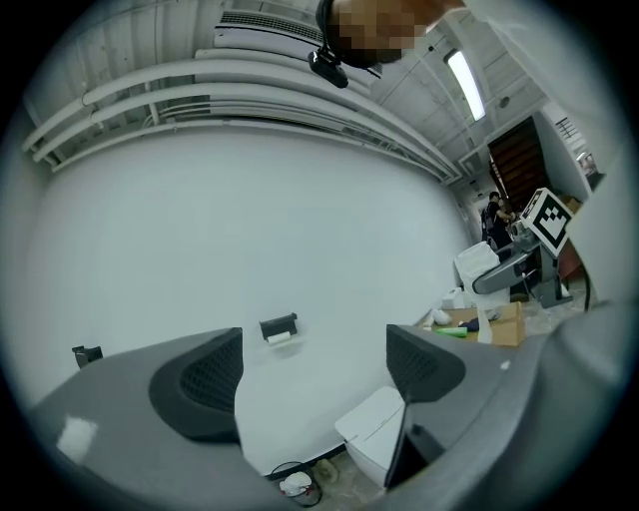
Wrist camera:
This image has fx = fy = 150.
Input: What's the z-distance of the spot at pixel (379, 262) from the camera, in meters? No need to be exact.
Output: 1.1
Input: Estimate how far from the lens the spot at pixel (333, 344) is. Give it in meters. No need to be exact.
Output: 0.8
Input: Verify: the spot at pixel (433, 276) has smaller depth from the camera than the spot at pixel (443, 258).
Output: Yes
